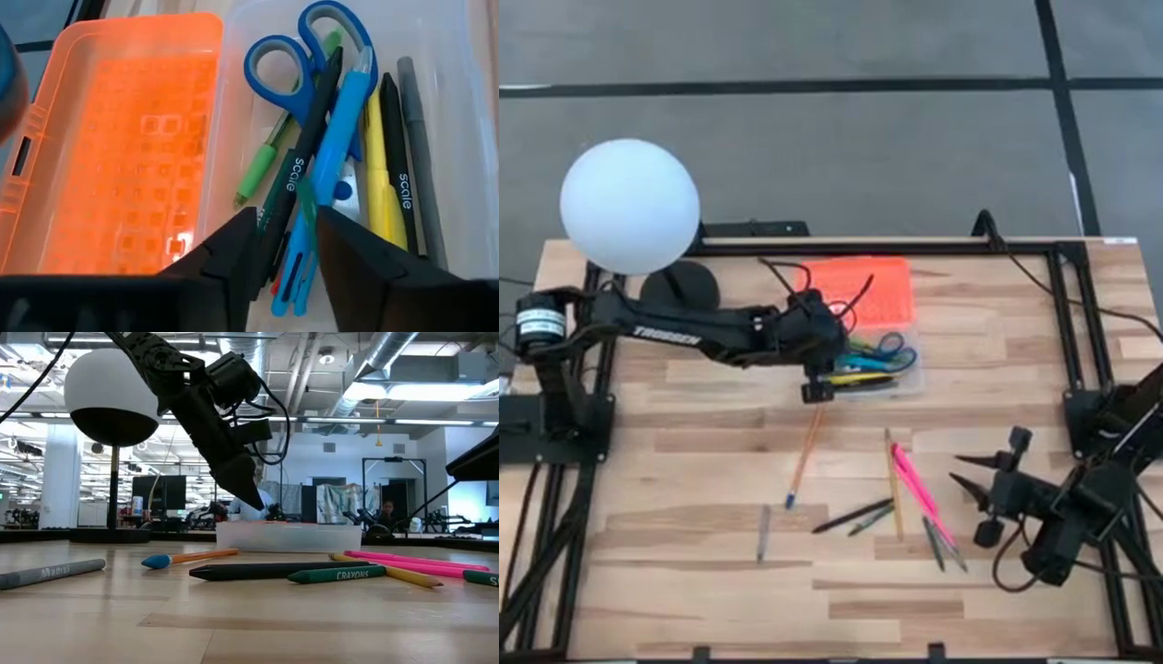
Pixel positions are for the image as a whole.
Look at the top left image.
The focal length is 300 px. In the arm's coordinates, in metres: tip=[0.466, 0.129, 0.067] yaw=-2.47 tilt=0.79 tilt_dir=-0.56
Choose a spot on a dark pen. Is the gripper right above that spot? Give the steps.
Dark pen: at (299, 158)
Going straight down, the gripper lands at: (310, 240)
Error right in the picture ≈ -0.001 m
Error up in the picture ≈ 0.042 m
Picture right, in the arm's axes = (cos(yaw), sin(yaw)) = (cos(-2.47), sin(-2.47)) = (-0.783, -0.622)
Picture up, in the arm's axes = (-sin(yaw), cos(yaw)) = (0.622, -0.783)
Move = error right × picture right + error up × picture up = -0.001 × (-0.783, -0.622) + 0.042 × (0.622, -0.783) = (0.027, -0.032) m
Target = tip + move = (0.466, 0.129) + (0.027, -0.032) = (0.493, 0.097) m
Distance to move = √(0.027² + (-0.032)²) = 0.042 m
Lined up (within 0.02 m)? 0.042 ≥ 0.02, so no
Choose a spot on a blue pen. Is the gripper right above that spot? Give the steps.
Blue pen: at (341, 138)
Going straight down, the gripper lands at: (310, 240)
Error right in the picture ≈ 0.021 m
Error up in the picture ≈ 0.049 m
Picture right, in the arm's axes = (cos(yaw), sin(yaw)) = (cos(-2.47), sin(-2.47)) = (-0.783, -0.622)
Picture up, in the arm's axes = (-sin(yaw), cos(yaw)) = (0.622, -0.783)
Move = error right × picture right + error up × picture up = 0.021 × (-0.783, -0.622) + 0.049 × (0.622, -0.783) = (0.014, -0.051) m
Target = tip + move = (0.466, 0.129) + (0.014, -0.051) = (0.480, 0.078) m
Distance to move = √(0.014² + (-0.051)²) = 0.053 m
Lined up (within 0.02 m)? 0.053 ≥ 0.02, so no
